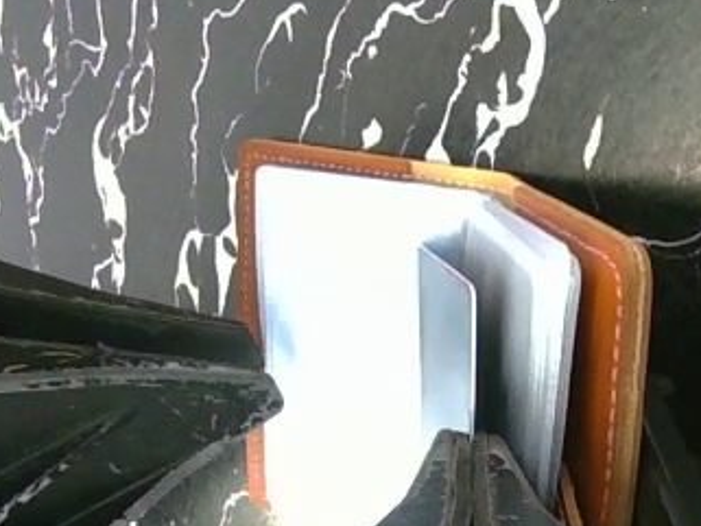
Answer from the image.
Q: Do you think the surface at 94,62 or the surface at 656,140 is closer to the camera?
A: surface at 656,140
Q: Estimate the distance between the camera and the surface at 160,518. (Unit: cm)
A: 30.5
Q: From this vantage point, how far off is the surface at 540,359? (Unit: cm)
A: 12.9
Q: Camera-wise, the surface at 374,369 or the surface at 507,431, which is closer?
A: surface at 507,431
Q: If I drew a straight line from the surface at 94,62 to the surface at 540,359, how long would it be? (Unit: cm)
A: 20.6
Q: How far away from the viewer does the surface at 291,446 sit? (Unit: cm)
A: 22.5
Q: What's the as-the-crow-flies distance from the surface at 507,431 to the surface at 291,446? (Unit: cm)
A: 9.6
